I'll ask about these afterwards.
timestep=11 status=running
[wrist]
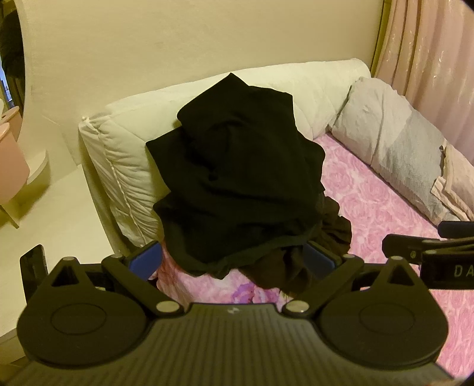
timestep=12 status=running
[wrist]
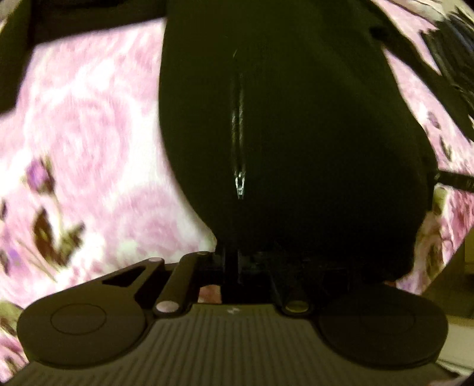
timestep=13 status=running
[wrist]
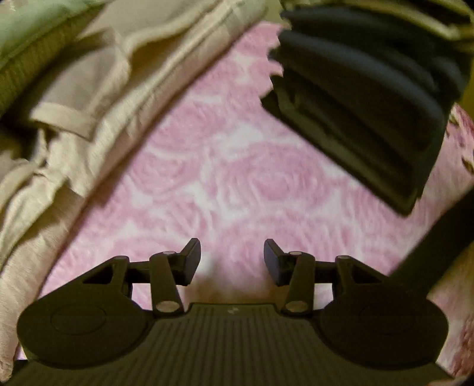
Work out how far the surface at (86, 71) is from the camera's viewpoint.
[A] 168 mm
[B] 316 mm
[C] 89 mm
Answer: [A] 168 mm
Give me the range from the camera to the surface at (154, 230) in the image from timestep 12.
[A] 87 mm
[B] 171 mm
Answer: [B] 171 mm
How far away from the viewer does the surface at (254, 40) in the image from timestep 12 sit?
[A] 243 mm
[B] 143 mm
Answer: [B] 143 mm
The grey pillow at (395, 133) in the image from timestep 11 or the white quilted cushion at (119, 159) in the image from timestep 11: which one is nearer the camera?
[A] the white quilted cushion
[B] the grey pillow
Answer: [A] the white quilted cushion
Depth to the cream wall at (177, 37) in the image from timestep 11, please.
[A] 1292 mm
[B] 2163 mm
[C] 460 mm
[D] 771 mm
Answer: [C] 460 mm
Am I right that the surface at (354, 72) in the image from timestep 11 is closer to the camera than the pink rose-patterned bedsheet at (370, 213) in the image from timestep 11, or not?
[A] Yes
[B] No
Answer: [B] No
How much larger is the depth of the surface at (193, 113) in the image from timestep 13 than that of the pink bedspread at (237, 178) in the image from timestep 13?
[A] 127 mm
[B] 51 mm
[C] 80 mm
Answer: [B] 51 mm
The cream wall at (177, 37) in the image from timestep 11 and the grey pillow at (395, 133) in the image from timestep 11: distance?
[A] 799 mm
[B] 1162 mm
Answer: [A] 799 mm
